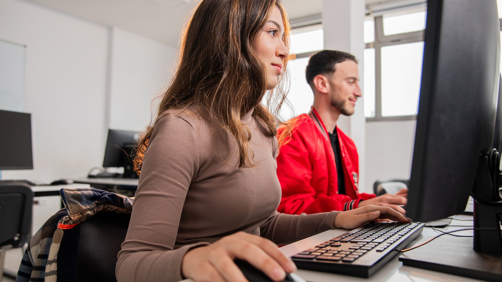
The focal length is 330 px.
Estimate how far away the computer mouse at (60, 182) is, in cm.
289.1
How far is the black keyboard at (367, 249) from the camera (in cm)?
51.7
